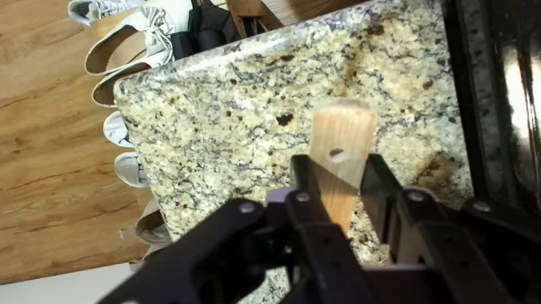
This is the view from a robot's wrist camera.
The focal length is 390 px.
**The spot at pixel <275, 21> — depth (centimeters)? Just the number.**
114.2

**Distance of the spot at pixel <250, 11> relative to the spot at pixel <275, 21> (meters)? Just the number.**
0.232

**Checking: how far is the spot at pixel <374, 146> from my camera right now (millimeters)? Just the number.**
322

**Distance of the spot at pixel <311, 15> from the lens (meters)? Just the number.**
1.122

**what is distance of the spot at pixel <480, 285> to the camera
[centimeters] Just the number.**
8.1

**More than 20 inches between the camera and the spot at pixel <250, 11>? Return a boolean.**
true

